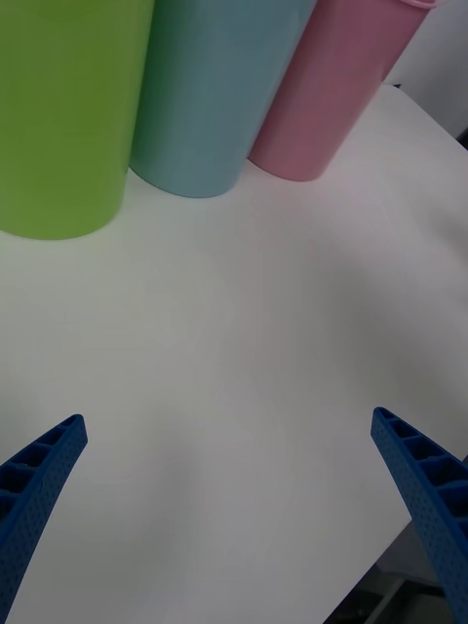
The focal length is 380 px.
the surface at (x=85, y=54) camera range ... 230 mm
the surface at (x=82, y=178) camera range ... 309 mm
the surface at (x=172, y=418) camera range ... 295 mm
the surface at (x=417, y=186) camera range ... 644 mm
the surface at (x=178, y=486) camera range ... 271 mm
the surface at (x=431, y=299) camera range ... 480 mm
